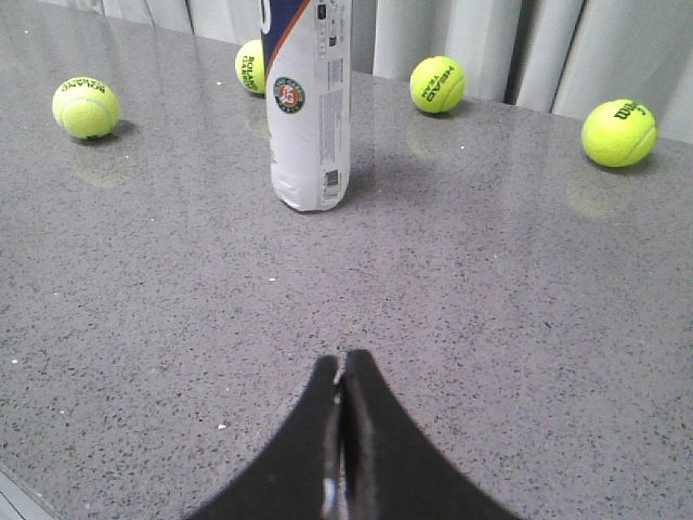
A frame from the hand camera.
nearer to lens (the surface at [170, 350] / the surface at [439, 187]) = The surface at [170, 350]
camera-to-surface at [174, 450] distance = 317 mm
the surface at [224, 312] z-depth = 403 mm
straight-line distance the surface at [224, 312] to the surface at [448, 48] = 488 mm
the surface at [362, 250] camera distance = 458 mm
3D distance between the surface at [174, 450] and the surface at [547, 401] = 230 mm
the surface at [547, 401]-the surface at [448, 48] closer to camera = The surface at [547, 401]
